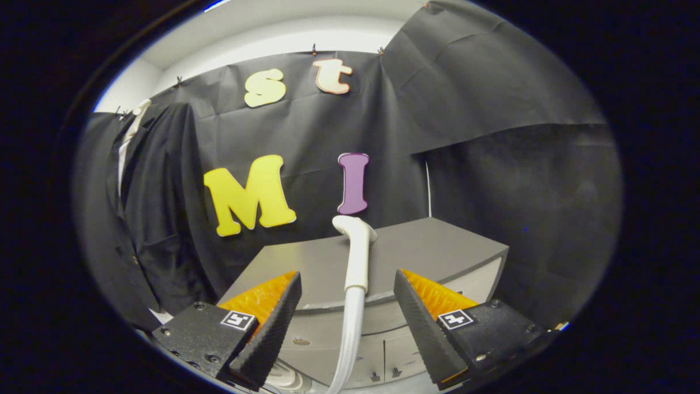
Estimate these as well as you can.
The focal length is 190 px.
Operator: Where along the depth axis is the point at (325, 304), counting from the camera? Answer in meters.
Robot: The camera is 0.211 meters from the point at (325, 304).
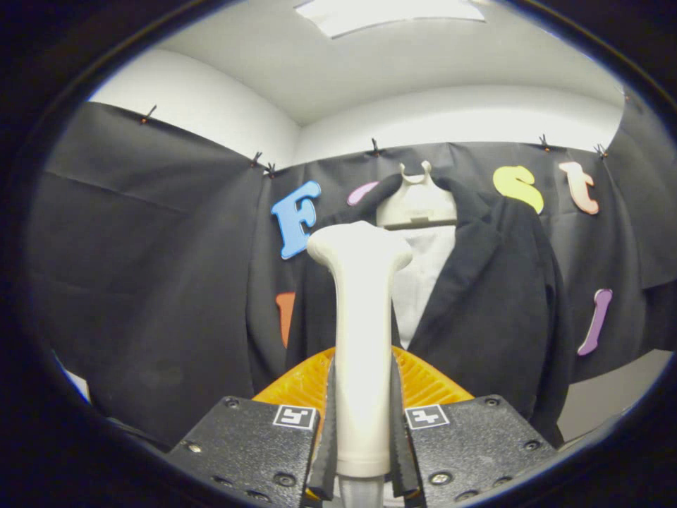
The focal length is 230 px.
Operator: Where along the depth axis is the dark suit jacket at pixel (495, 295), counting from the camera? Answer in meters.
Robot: The camera is 0.236 meters from the dark suit jacket at pixel (495, 295).
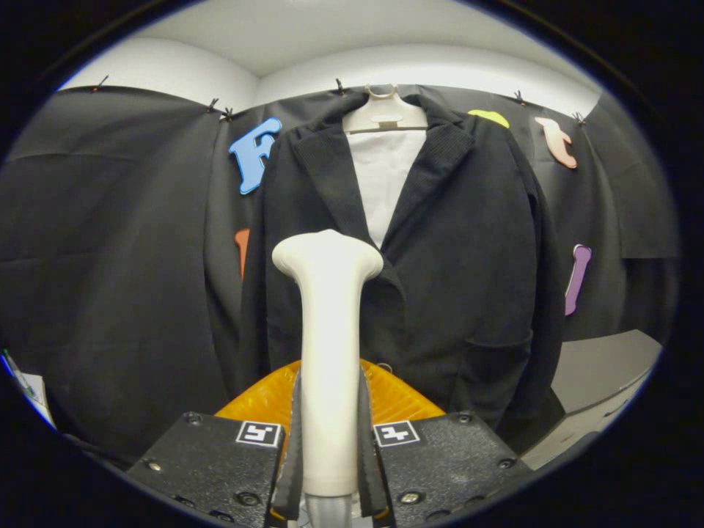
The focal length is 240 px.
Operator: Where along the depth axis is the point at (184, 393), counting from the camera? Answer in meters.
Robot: The camera is 0.569 meters from the point at (184, 393).
